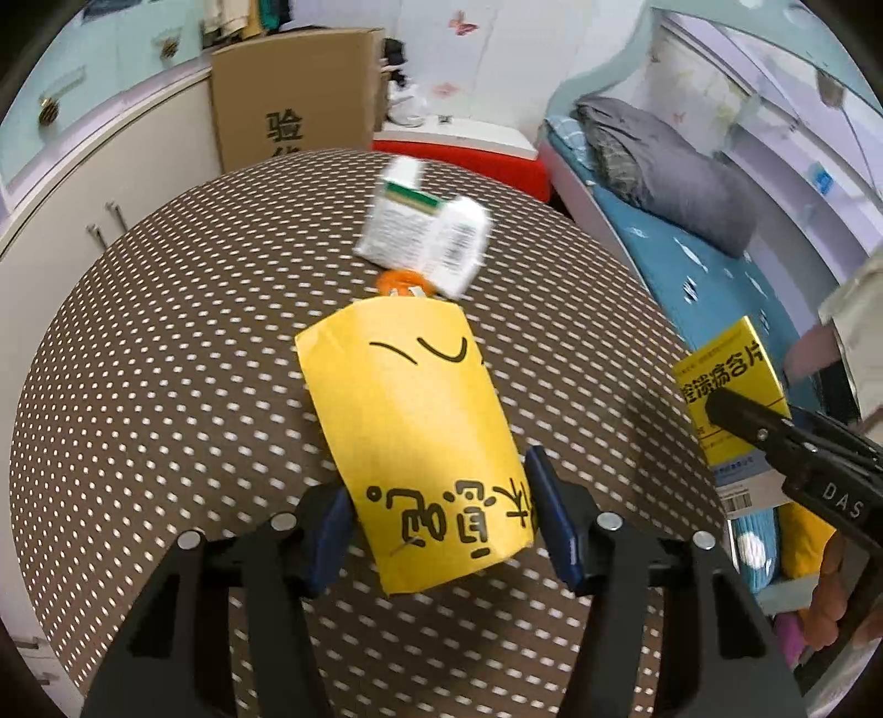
What's the actual width across the yellow bag at (x=415, y=427) (millimetres)? A rough figure will do. Just the number. 54
